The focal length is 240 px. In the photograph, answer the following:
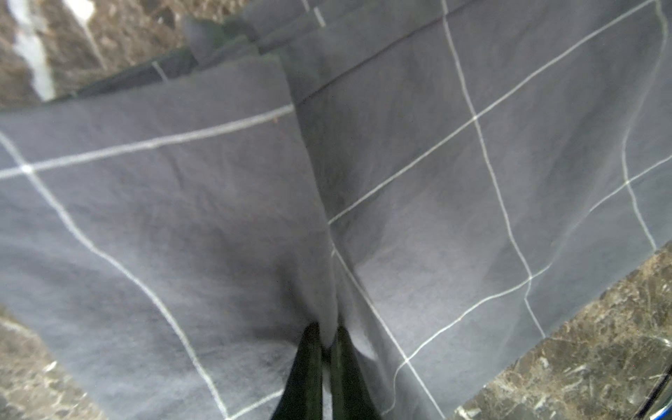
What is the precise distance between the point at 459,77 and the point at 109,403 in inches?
7.28

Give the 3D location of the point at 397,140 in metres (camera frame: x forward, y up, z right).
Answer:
(0.100, 0.026, 0.028)

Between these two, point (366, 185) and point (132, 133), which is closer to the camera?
point (132, 133)

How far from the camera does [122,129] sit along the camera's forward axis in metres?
0.07

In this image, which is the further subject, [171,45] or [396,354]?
[396,354]

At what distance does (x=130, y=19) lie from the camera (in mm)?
73

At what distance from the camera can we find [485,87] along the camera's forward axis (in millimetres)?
101

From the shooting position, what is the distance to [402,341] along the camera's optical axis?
0.13 m

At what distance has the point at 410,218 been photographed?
0.11 m

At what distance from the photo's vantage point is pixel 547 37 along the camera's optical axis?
10.2 centimetres

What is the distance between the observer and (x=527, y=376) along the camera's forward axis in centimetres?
18.5

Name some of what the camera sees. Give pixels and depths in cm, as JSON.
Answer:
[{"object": "pillowcase", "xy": [473, 181], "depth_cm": 11.2}]

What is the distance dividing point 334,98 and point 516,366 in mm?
223

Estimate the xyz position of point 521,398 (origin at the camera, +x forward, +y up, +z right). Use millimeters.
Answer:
(192, -148, 155)

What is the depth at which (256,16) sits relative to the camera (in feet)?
0.26

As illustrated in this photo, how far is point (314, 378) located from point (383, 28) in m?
0.11

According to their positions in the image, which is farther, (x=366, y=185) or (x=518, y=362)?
(x=518, y=362)

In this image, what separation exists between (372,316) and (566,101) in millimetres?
137
